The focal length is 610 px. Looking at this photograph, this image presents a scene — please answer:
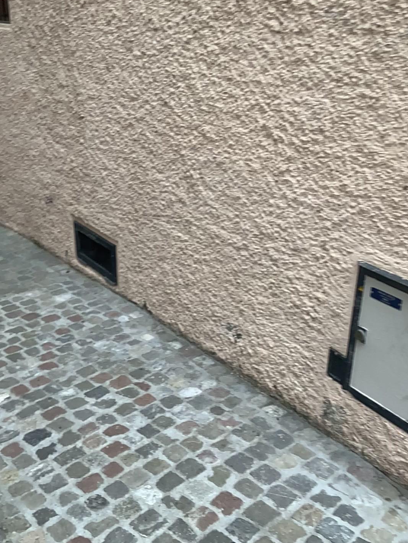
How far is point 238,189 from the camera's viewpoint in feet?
8.77

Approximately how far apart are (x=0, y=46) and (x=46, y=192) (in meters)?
1.09

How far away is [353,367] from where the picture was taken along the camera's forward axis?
7.53 ft

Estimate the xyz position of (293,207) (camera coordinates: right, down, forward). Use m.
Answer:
(0.35, -0.25, 2.41)

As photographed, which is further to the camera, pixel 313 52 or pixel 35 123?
pixel 35 123

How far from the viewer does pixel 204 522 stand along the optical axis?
2044 millimetres

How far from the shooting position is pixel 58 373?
9.85ft

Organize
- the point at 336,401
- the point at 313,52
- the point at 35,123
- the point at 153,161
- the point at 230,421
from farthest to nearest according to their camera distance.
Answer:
1. the point at 35,123
2. the point at 153,161
3. the point at 230,421
4. the point at 336,401
5. the point at 313,52

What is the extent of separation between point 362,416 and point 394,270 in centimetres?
62

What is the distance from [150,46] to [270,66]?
90 centimetres

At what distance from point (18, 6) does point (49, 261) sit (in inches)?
68.2

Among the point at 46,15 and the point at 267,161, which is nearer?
the point at 267,161

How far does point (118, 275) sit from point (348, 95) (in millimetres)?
2030

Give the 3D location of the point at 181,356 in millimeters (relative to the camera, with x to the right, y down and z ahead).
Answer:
(-116, 440, 3177)

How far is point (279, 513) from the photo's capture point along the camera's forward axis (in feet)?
6.86

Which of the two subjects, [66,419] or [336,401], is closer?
[336,401]

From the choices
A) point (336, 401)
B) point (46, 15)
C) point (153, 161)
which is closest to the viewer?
point (336, 401)

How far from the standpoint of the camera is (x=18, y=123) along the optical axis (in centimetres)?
428

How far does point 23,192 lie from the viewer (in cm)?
450

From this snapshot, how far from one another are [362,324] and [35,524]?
4.34 feet

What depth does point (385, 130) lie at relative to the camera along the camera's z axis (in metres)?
1.97

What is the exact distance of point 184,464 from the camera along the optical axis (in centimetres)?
233

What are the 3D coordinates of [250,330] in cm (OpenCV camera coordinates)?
(22, 27, 285)
